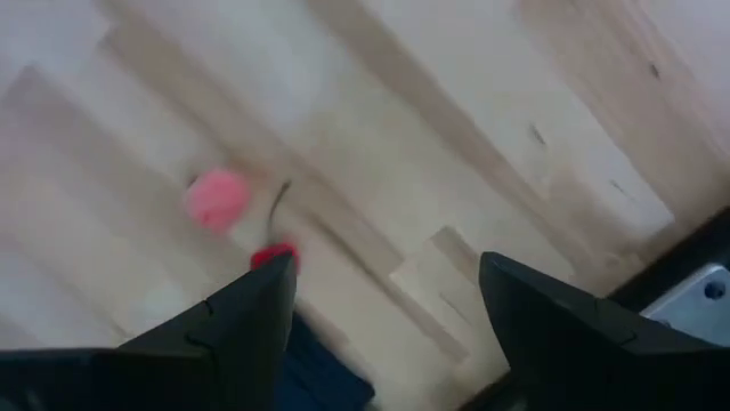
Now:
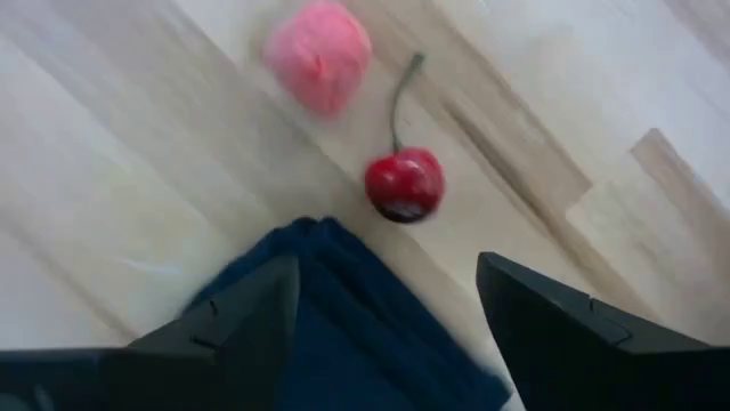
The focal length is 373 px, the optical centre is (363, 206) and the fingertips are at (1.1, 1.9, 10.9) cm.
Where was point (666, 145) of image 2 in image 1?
[456, 235]
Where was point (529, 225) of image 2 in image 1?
[367, 283]
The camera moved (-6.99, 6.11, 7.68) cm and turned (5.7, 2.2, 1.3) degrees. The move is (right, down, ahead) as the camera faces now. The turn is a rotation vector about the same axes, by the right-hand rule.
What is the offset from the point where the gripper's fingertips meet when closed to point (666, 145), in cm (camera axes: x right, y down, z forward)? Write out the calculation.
Same point in image 1: (456, 235)
Lens distortion: small
Corrected for the turn = (456, 235) rotated by (-5.7, -2.2, -1.3) degrees = (443, 270)
Disparity in x = 443 − 666 = -223 px
Pixels from centre = 443 − 363 = 80 px
Depth = (focal length × move right − pixels from centre × move ahead) ÷ disparity = (373 × (-6.99) − 80 × 7.68) ÷ (-223) = (-2607.27 − 614.4) ÷ (-223) = -3221.67 ÷ (-223) = 14.4 cm
Right of the camera ≈ 11.9 cm
Down from the camera ≈ -2.4 cm
From the fingertips = (right, down, depth) − fingertips = (11.9, -2.4, 14.4) − (1.1, 1.9, 10.9) = (10.8, -4.3, 3.5) cm
Between the fingers? no
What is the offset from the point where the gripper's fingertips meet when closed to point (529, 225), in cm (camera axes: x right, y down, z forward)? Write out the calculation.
Same point in image 1: (367, 283)
Lens distortion: small
Corrected for the turn = (367, 283) rotated by (-5.7, -2.2, -1.3) degrees = (355, 323)
Disparity in x = 355 − 529 = -174 px
Pixels from centre = 355 − 363 = -8 px
Depth = (focal length × move right − pixels from centre × move ahead) ÷ disparity = (373 × (-6.99) − (-8) × 7.68) ÷ (-174) = (-2607.27 − (-61.44)) ÷ (-174) = -2545.83 ÷ (-174) = 14.6 cm
Right of the camera = (x − centre x) × depth ÷ focal length = (529 − 363) × 14.6 ÷ 373 = 6.5 cm
Down from the camera = (y − centre y) × depth ÷ focal length = (225 − 206) × 14.6 ÷ 373 = 0.7 cm
From the fingertips = (right, down, depth) − fingertips = (6.5, 0.7, 14.6) − (1.1, 1.9, 10.9) = (5.4, -1.2, 3.7) cm
Between the fingers? no
